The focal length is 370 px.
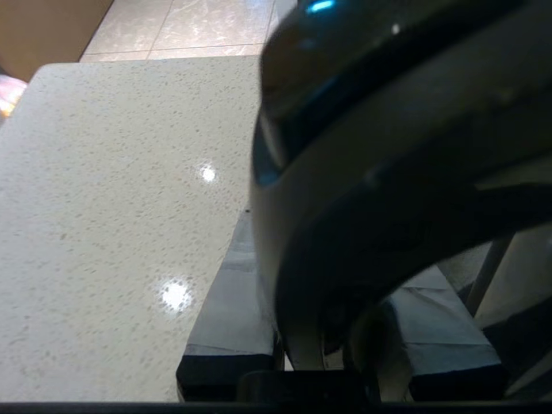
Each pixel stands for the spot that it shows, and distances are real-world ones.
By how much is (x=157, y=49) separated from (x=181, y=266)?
1.94 m

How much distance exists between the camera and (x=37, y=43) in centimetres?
171.5

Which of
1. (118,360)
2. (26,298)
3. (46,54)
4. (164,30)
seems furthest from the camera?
(164,30)

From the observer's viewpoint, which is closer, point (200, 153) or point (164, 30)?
point (200, 153)

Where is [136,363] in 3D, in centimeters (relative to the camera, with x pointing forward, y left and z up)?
(26.8, 10.1, -11.3)

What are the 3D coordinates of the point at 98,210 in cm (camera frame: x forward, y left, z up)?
(34.8, 16.5, -0.3)

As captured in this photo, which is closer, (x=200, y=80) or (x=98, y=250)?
(x=98, y=250)

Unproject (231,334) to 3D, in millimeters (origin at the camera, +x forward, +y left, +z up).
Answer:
(82, 10, -28)

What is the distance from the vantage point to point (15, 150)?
41.0cm

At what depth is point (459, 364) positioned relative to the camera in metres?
0.07

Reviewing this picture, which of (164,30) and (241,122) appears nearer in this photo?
(241,122)

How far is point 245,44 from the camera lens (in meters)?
1.83

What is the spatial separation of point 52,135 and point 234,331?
0.42m

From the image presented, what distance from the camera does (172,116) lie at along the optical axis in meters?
0.40

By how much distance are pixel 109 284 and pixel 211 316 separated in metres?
0.25

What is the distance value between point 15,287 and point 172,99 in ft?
0.78

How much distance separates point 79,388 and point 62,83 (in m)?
0.36

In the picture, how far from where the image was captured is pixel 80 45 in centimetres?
198.3

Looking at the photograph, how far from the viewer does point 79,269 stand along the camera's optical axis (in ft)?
1.04

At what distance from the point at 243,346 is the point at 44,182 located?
37.9cm

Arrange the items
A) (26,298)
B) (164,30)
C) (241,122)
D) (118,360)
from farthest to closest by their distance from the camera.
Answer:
(164,30), (241,122), (26,298), (118,360)

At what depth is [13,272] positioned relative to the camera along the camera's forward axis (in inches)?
12.87

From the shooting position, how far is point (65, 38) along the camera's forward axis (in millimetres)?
1886
